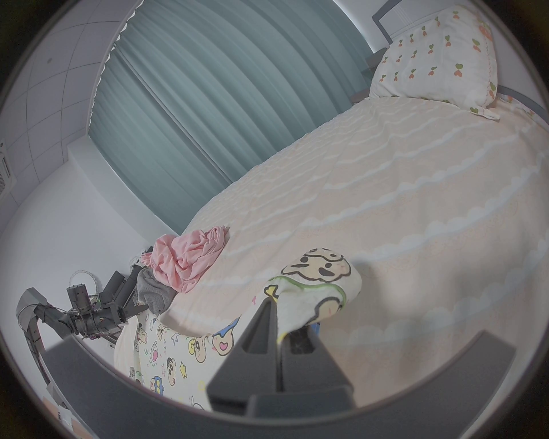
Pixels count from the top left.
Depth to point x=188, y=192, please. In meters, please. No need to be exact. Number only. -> 1.66
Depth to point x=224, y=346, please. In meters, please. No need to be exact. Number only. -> 0.09
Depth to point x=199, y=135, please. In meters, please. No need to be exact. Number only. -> 1.20
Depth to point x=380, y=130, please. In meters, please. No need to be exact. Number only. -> 0.28
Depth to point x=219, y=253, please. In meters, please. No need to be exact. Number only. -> 0.37
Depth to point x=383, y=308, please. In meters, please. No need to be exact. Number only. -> 0.09
